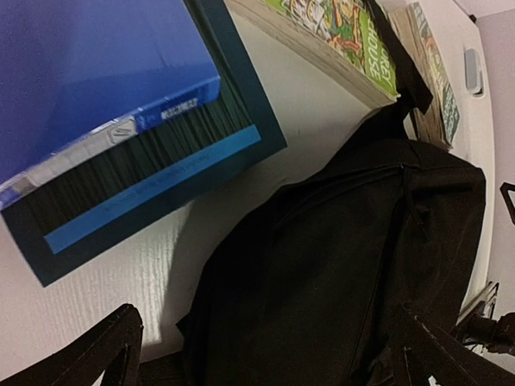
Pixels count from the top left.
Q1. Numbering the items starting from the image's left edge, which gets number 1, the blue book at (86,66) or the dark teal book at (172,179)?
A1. the blue book

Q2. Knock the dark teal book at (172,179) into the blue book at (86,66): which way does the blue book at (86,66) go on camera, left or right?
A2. left

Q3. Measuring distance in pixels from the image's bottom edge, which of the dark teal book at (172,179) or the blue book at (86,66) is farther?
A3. the blue book

